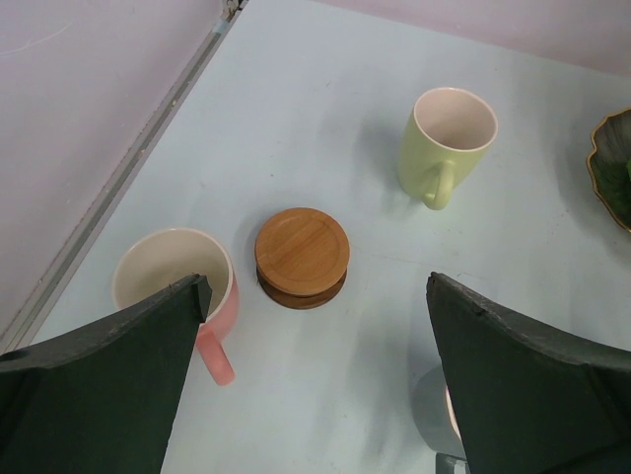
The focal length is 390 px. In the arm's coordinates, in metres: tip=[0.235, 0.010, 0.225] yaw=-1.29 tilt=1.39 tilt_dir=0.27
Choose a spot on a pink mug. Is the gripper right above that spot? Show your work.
Pink mug: pixel (172, 254)
Going straight down, the gripper lands at: (303, 380)
Gap right in the image ≈ -0.107 m
Gap up in the image ≈ 0.081 m
Image right, in the arm's axes = (cos(yaw), sin(yaw)) = (cos(-1.29), sin(-1.29)) = (0.277, -0.961)
Image up, in the arm's axes = (-sin(yaw), cos(yaw)) = (0.961, 0.277)
Move = gap right × image right + gap up × image up = -0.107 × (0.277, -0.961) + 0.081 × (0.961, 0.277) = (0.048, 0.125) m
Goal = tip + move = (0.235, 0.010) + (0.048, 0.125) = (0.283, 0.135) m
Length of the move = √(0.048² + 0.125²) = 0.134 m
Lined up (within 0.02 m)? 0.134 ≥ 0.02, so no
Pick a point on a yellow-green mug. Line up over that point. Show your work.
Yellow-green mug: pixel (452, 123)
Going straight down, the gripper lands at: (303, 380)
Gap right in the image ≈ 0.152 m
Gap up in the image ≈ 0.245 m
Image right, in the arm's axes = (cos(yaw), sin(yaw)) = (cos(-1.29), sin(-1.29)) = (0.277, -0.961)
Image up, in the arm's axes = (-sin(yaw), cos(yaw)) = (0.961, 0.277)
Move = gap right × image right + gap up × image up = 0.152 × (0.277, -0.961) + 0.245 × (0.961, 0.277) = (0.278, -0.078) m
Goal = tip + move = (0.235, 0.010) + (0.278, -0.078) = (0.513, -0.068) m
Length of the move = √(0.278² + (-0.078)²) = 0.289 m
Lined up to begin with (within 0.02 m)? 0.289 ≥ 0.02, so no
